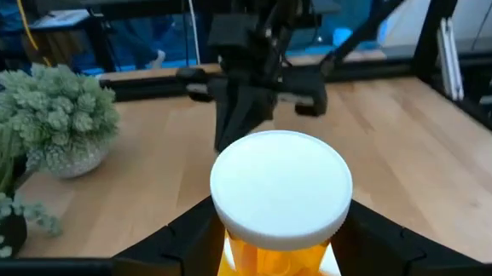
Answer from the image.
Looking at the white cap at (281, 183), how wide is it in inches? Just the number.
Answer:
1.6
